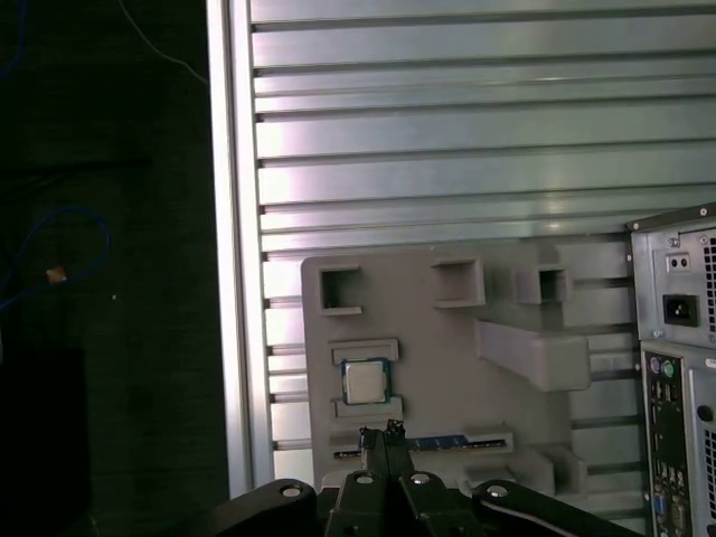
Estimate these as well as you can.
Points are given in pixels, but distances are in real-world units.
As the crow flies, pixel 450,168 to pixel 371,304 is 13.6 cm.
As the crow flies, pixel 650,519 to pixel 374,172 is 37.9 cm.
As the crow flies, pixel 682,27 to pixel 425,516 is 48.8 cm.
